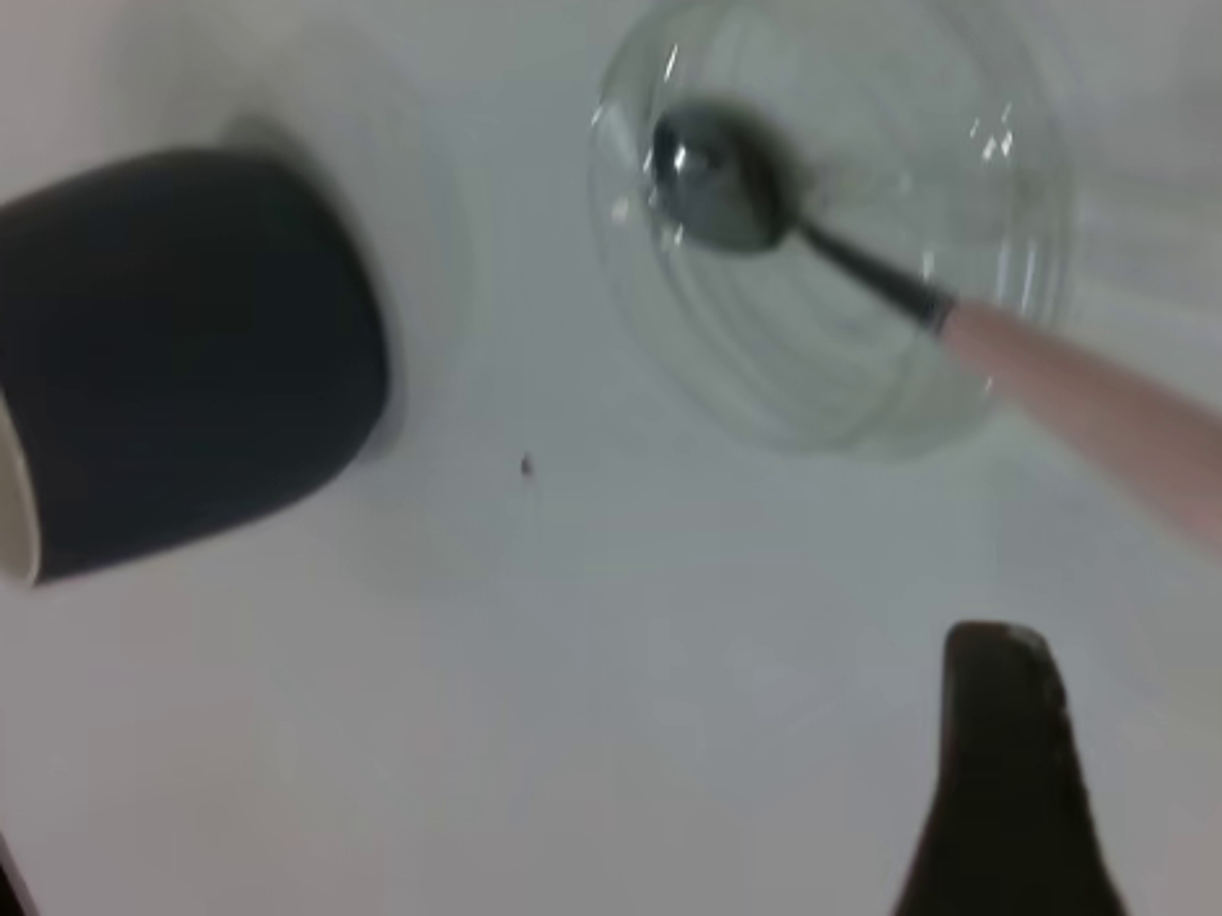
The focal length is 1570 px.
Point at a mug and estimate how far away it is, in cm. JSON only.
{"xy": [156, 359], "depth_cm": 34.5}
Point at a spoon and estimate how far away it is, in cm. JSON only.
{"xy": [1205, 473], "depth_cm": 17.5}
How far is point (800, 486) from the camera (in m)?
0.295
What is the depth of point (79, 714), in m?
0.687
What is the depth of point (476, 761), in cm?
42.7
